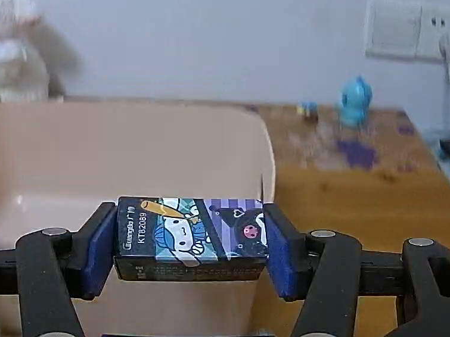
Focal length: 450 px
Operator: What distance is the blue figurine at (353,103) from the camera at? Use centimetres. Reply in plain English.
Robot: Roughly 61.1 cm from the viewpoint.
